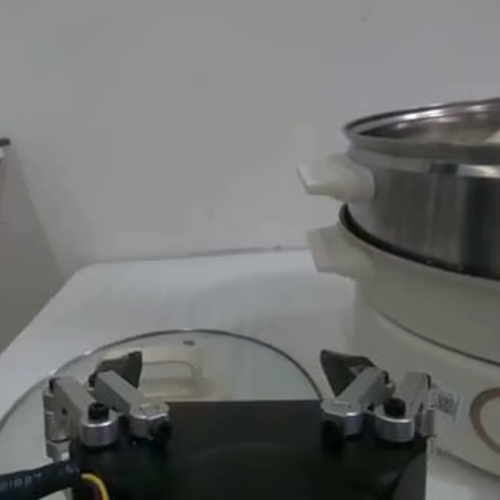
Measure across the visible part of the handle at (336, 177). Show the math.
Real size ≈ 5.3 cm
Edges: (299, 177), (372, 177)
Apparent size = 372 - 299 = 73 px
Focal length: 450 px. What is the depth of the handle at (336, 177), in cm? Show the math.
Depth = focal length × real size / apparent size = 450 × 5.3 / 73 = 32.7 cm
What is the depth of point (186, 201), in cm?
70.6
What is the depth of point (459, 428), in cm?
28.9
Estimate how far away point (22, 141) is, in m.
0.690
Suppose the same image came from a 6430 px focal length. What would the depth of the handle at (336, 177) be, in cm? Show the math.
Depth = focal length × real size / apparent size = 6430 × 5.3 / 73 = 466.8 cm
